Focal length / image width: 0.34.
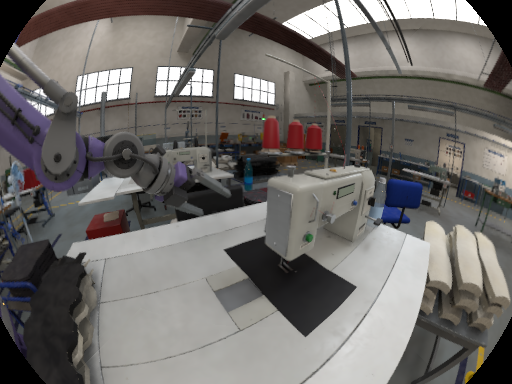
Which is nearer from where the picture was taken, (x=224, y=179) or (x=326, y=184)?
(x=326, y=184)

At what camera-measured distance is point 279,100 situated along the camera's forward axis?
967.4cm

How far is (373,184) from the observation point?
0.537 m

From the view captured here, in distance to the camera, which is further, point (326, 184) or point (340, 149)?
point (340, 149)

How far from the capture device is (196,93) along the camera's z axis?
270.60 inches

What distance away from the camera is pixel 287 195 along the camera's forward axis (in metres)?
0.308

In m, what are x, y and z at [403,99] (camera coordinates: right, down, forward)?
(3.633, -2.279, 2.665)

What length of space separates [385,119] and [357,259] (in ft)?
26.794

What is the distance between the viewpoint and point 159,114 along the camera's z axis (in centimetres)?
623.3

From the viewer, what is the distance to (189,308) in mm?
294

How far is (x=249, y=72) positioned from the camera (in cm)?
801.0

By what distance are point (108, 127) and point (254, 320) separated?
8.399 m

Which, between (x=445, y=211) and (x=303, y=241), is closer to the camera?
(x=303, y=241)

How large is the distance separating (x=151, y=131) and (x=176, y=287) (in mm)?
7915

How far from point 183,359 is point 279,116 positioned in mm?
11163

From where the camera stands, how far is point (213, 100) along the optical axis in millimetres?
7468

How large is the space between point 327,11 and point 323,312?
35.530 feet

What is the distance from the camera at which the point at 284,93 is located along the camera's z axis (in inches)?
380.98

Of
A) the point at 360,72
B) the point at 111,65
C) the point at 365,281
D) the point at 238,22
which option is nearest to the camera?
the point at 365,281

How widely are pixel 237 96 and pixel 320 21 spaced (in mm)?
6748

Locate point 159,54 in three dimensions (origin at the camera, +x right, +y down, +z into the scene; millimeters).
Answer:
(-4423, -6302, 5173)

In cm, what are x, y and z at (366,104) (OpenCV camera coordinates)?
(299.5, -237.2, 355.3)

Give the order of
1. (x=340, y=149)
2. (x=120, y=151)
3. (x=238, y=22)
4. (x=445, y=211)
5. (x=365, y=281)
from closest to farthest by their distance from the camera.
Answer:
1. (x=120, y=151)
2. (x=365, y=281)
3. (x=238, y=22)
4. (x=445, y=211)
5. (x=340, y=149)
